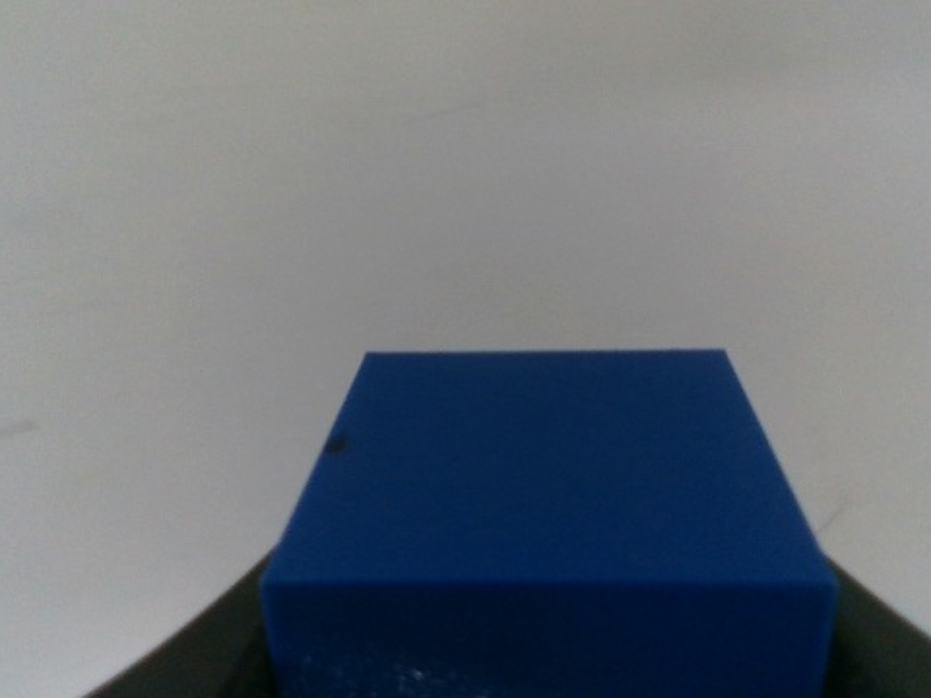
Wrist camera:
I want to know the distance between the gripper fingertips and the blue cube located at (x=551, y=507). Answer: It's 0.019 metres.
